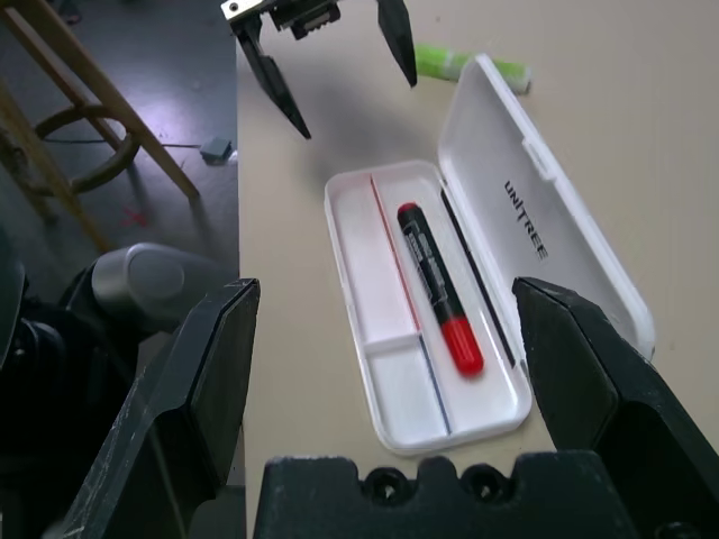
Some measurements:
- How far is it from the surface at [442, 61] over to the surface at [637, 130]?
- Approximately 16.8 centimetres.
- How far would I have to move to get from the surface at [452, 427] to the surface at [680, 29] in a straight line?
- Approximately 43.6 centimetres.
- From the camera's viewpoint, is the surface at [452, 427] closer in than the surface at [442, 61]? Answer yes or no.
- Yes.
- which is nearer, the surface at [499, 456] or the surface at [372, 108]
- The surface at [499, 456].
- How much is the distance from the surface at [630, 301] to the surface at [372, 108]?
- Approximately 27.3 centimetres.
- Looking at this photo, is the surface at [680, 29] or the surface at [637, 130] farther from where the picture was taken?
- The surface at [680, 29].
